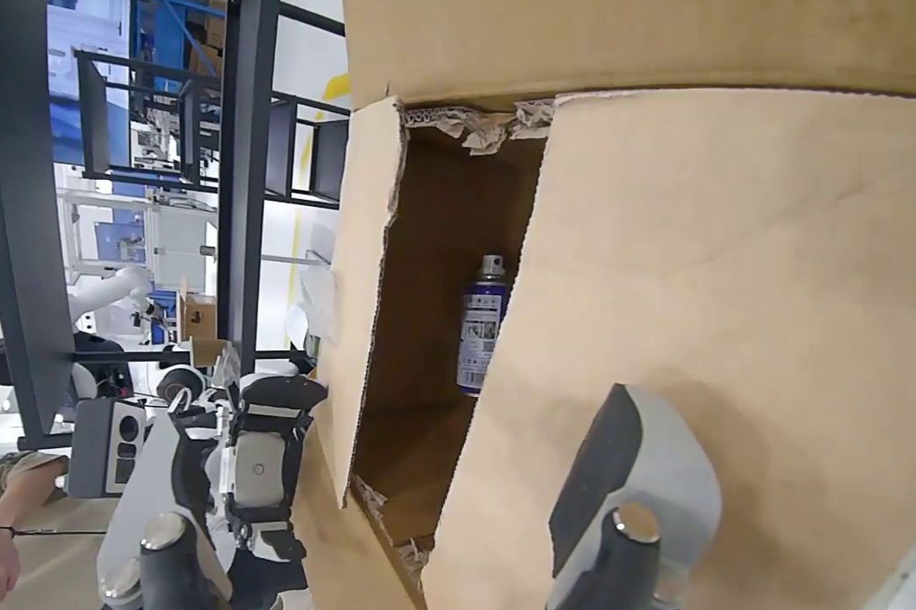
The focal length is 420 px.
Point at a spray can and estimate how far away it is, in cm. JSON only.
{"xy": [484, 331], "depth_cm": 34.0}
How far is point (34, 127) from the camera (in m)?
0.630
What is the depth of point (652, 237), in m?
0.109
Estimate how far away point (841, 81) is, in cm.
7.2
